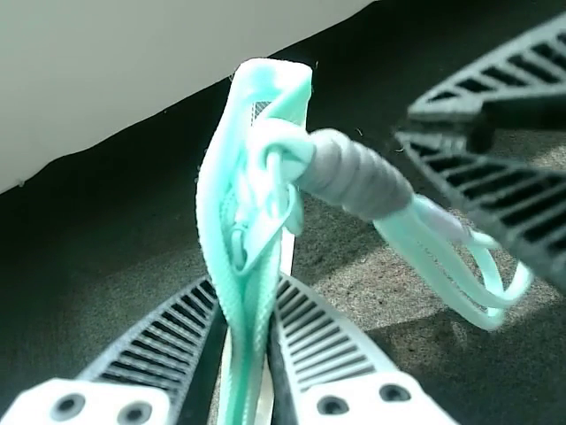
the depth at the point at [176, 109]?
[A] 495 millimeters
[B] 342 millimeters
B
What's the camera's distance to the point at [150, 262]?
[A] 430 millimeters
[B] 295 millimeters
B
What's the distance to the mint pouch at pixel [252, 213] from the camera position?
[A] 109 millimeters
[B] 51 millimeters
A
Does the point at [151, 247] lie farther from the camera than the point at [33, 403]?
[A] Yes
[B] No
A
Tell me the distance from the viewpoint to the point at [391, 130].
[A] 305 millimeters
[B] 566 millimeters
A
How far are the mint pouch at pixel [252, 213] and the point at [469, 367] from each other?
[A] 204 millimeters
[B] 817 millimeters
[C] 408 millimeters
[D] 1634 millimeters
A
